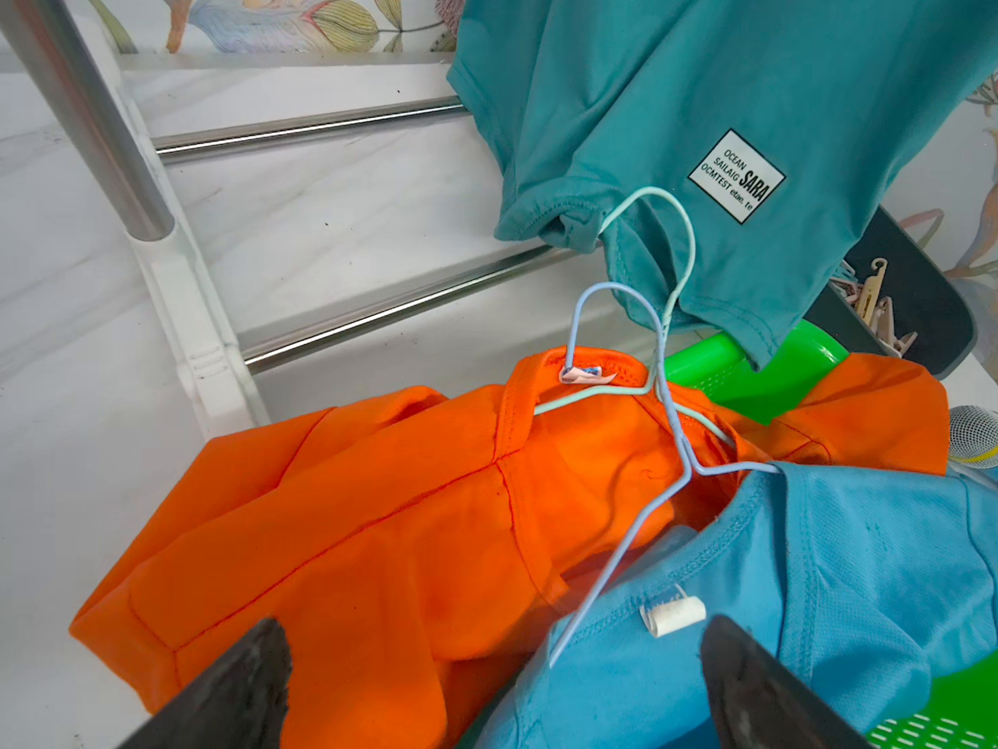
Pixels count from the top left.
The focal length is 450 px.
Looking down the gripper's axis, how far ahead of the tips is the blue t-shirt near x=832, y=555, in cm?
10.9 cm.
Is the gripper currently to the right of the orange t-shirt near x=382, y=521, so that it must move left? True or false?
True.
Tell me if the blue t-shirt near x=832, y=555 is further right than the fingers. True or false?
True.
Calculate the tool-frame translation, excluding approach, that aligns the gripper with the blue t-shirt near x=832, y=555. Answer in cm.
17.4 cm right, 8.9 cm down.
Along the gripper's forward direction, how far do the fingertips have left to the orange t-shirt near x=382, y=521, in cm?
5.7 cm.
